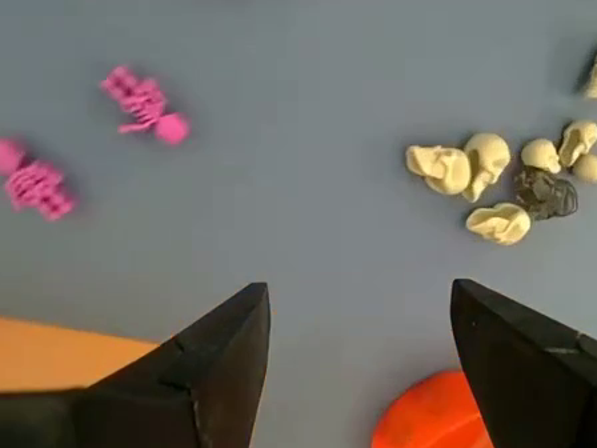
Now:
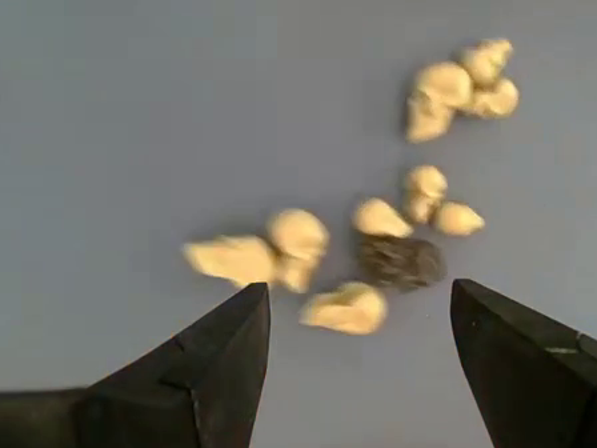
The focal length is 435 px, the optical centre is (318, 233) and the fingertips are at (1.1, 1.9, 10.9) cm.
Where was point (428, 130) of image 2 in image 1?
out of view
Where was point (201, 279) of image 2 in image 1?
[409, 177]
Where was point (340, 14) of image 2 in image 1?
out of view
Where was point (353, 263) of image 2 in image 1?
[507, 189]
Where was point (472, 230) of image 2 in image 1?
out of view
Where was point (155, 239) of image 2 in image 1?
[381, 137]
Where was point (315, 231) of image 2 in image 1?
[506, 155]
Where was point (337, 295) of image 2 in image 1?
[494, 210]
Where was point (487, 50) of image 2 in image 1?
out of view
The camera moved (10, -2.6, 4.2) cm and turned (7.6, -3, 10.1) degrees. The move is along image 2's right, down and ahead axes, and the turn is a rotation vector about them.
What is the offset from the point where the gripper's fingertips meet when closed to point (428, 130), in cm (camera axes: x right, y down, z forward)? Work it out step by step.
Same point in image 1: out of view, so can't triangulate
Estimated depth ≈ 17.8 cm
Right of the camera = (x - centre x) × depth / focal length = (428 - 318) × 17.8 / 435 = 4.5 cm
Down from the camera = (y - centre y) × depth / focal length = (130 - 233) × 17.8 / 435 = -4.2 cm
Offset = (right, down, depth) - fingertips = (4.5, -4.2, 17.8) - (1.1, 1.9, 10.9) = (3.4, -6.1, 6.9) cm
Between the fingers? no
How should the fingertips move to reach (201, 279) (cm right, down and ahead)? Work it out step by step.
Same point in image 1: (409, 177)
Lens distortion: small
Corrected for the turn = (409, 177) rotated by (-7.6, 3, -10.1) degrees = (426, 217)
Parallax in x = 426 - 201 = 225 px
Pixels from centre = 426 - 318 = 108 px
Depth = (focal length × move right - pixels from centre × move ahead) / parallax = (435 × 10 - 108 × 4.2) / 225 = (4350 - 453.6) / 225 = 3896.4 / 225 = 17.3 cm
Right of the camera = (x - centre x) × depth / focal length = (201 - 318) × 17.3 / 435 = -4.7 cm
Down from the camera = (y - centre y) × depth / focal length = (279 - 233) × 17.3 / 435 = 1.8 cm
Offset = (right, down, depth) - fingertips = (-4.7, 1.8, 17.3) - (1.1, 1.9, 10.9) = (-5.8, -0.1, 6.4) cm
Between the fingers? no
